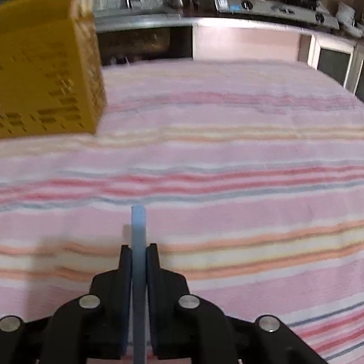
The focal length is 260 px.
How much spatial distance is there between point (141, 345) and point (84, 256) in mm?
83

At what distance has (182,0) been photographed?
1156mm

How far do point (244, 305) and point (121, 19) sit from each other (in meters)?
1.027

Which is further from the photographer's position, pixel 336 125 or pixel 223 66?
pixel 223 66

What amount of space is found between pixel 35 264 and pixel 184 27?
1.016 metres

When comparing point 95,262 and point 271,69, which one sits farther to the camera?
point 271,69

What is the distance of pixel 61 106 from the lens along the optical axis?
0.247 metres

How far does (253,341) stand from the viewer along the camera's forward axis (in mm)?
65

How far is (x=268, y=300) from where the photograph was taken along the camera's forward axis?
0.473 feet

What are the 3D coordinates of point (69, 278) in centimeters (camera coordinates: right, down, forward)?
(-7.1, 6.3, 14.9)

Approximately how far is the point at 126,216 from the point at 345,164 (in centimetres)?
22.3

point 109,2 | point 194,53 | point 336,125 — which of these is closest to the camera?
point 336,125

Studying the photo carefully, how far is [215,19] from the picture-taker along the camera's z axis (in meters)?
0.868

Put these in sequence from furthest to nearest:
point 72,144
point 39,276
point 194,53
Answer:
1. point 194,53
2. point 72,144
3. point 39,276

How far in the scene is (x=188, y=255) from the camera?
16.7cm

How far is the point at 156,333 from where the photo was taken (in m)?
0.066

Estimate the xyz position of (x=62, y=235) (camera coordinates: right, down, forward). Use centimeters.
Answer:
(-8.6, 3.9, 17.3)

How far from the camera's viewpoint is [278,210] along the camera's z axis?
195 mm

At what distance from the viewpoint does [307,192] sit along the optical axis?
0.682ft

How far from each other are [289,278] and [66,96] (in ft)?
0.848

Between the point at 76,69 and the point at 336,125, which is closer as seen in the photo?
the point at 76,69

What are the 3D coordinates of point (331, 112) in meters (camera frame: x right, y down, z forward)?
(0.211, -0.093, 0.310)

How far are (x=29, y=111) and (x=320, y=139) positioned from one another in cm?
33.0
